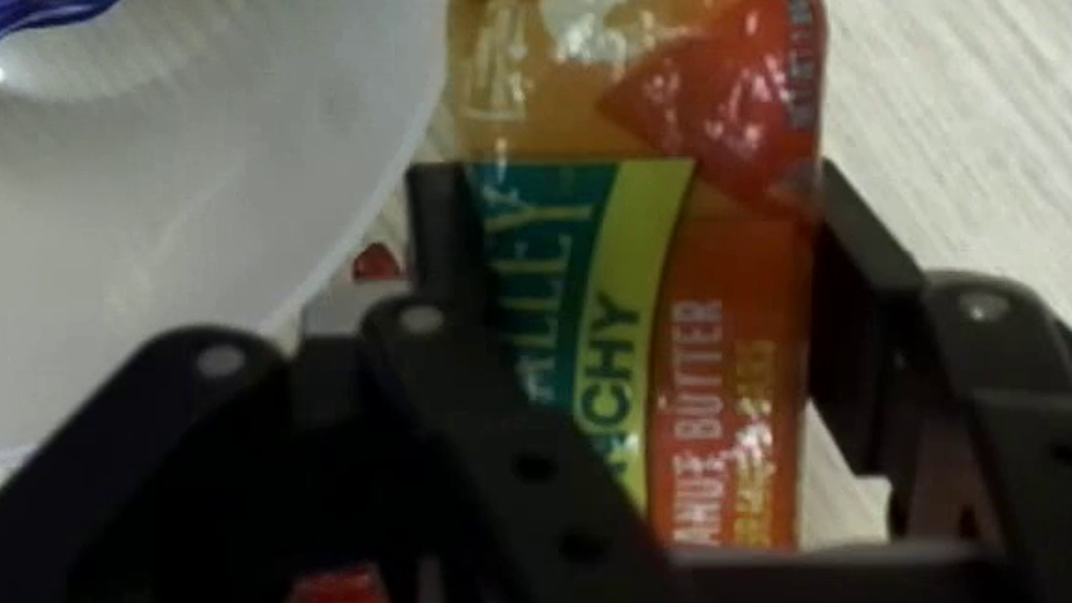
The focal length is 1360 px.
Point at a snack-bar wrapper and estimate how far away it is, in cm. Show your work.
Pixel: (633, 17)
Endpoints: (474, 191), (816, 221)
Apparent span = sqrt((816 - 474)^2 + (221 - 191)^2) = 343 px
Actual span: about 3.7 cm
Distance from the camera = focal length * actual span / apparent span = 1360 * 3.7 / 343 = 14.7 cm
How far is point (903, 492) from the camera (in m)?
0.132
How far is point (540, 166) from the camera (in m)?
0.149
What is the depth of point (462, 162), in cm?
15.8
